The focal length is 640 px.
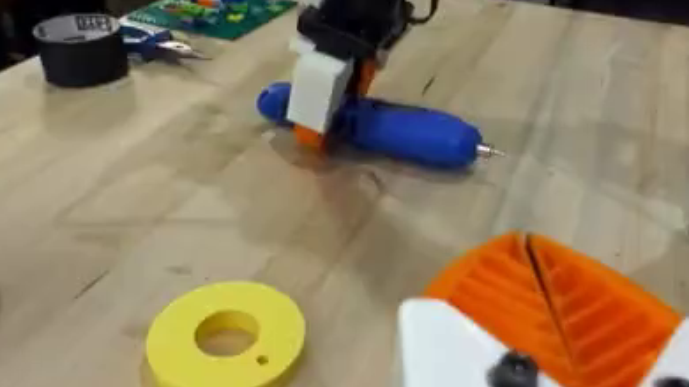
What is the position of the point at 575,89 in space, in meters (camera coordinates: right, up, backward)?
(0.248, 0.112, -0.688)

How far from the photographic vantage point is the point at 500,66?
73.8 cm

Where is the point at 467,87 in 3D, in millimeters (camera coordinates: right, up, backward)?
(132, 113, -690)

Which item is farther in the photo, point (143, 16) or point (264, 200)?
point (143, 16)

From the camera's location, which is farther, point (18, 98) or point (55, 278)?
point (18, 98)

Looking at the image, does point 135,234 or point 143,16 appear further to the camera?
point 143,16

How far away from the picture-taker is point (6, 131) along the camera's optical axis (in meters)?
0.60

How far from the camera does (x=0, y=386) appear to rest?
35.6 centimetres

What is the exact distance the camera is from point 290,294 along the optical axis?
1.370 ft

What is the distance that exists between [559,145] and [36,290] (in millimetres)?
440

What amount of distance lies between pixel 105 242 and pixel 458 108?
1.176ft

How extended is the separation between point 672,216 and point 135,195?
1.381 feet

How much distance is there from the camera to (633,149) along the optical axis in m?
0.58

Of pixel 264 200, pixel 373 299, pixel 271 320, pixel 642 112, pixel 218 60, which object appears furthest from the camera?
pixel 218 60

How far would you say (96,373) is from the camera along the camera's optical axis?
363 mm

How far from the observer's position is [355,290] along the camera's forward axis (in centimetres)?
42.1

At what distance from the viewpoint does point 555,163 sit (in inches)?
21.91

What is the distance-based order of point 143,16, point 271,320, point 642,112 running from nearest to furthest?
point 271,320, point 642,112, point 143,16

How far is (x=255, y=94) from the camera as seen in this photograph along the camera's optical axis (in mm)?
670

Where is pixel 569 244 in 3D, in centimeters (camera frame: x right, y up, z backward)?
(16.4, -3.7, -46.1)

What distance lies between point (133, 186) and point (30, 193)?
0.254 feet

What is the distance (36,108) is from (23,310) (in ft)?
0.97

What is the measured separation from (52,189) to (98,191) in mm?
36
